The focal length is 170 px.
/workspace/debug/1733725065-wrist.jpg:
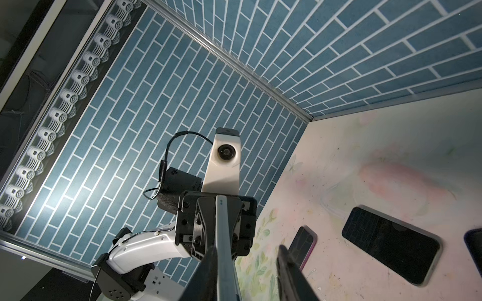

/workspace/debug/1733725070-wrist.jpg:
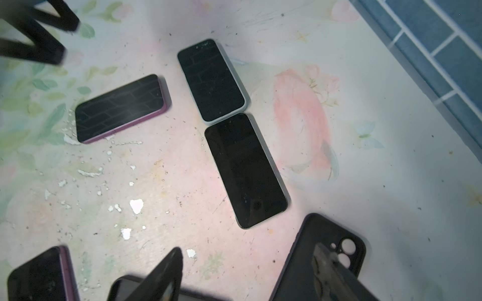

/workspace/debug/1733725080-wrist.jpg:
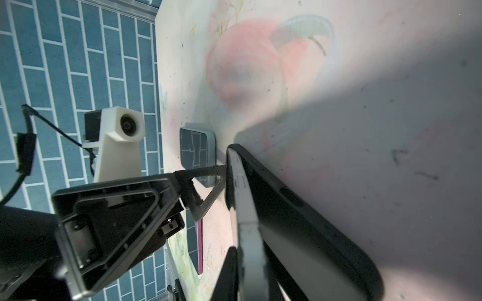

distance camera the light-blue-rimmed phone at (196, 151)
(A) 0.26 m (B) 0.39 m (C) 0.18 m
(A) 0.26 m
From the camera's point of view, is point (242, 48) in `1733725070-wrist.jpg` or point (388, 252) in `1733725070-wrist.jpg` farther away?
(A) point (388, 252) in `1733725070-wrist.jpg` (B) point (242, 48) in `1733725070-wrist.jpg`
(B) point (242, 48) in `1733725070-wrist.jpg`
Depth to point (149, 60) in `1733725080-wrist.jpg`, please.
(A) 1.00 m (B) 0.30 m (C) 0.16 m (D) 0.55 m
(D) 0.55 m
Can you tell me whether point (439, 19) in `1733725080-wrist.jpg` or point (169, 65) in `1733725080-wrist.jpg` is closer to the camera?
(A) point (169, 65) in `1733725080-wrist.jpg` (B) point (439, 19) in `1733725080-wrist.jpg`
(B) point (439, 19) in `1733725080-wrist.jpg`
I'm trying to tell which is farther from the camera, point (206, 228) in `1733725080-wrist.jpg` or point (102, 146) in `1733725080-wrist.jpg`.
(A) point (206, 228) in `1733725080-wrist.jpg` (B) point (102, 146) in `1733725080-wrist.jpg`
(A) point (206, 228) in `1733725080-wrist.jpg`
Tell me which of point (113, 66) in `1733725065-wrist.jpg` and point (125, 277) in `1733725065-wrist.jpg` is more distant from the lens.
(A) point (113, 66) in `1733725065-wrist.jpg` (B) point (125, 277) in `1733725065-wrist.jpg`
(A) point (113, 66) in `1733725065-wrist.jpg`
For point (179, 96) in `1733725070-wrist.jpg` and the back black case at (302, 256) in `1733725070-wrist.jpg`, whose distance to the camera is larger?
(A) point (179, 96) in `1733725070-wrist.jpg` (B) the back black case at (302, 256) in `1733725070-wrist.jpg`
(A) point (179, 96) in `1733725070-wrist.jpg`
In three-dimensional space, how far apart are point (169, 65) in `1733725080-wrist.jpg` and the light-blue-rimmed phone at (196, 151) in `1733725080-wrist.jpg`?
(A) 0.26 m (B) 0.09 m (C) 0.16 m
(A) 0.26 m
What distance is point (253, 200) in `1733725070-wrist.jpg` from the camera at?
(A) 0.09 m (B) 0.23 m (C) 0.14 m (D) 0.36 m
(B) 0.23 m
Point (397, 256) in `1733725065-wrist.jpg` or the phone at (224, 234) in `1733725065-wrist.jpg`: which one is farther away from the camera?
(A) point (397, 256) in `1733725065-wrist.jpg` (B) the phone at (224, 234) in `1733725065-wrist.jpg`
(A) point (397, 256) in `1733725065-wrist.jpg`
